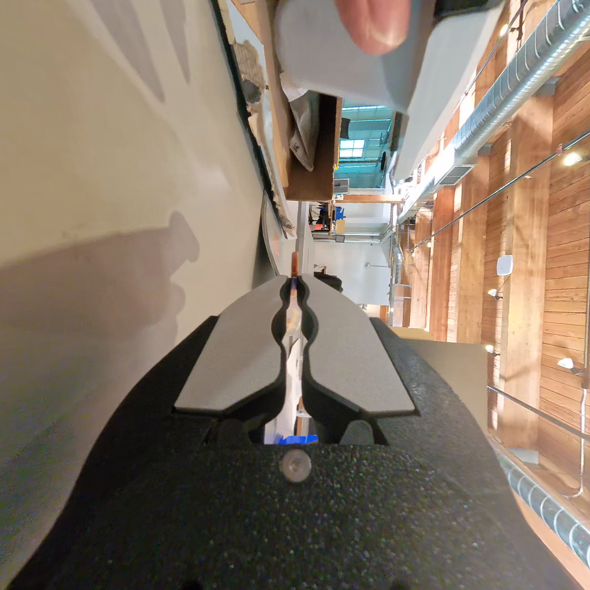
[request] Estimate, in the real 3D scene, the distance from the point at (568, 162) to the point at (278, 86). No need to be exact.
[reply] Around 377cm, point to point.
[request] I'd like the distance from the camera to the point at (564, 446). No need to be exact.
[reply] About 265cm from the camera.
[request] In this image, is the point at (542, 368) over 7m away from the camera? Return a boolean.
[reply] false
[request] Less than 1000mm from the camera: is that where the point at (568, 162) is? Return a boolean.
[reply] false
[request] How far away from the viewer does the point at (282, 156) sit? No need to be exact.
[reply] Estimated at 35cm.
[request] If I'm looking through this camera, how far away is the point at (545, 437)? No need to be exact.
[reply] 288cm or so.
